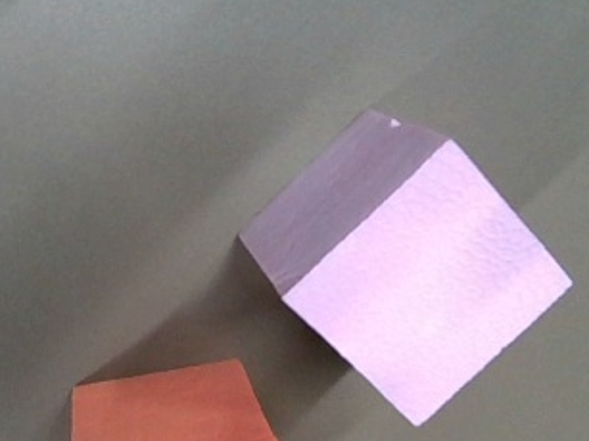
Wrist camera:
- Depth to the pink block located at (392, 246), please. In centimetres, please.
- 19.2 cm
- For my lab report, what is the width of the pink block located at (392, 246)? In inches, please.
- 3.1 in
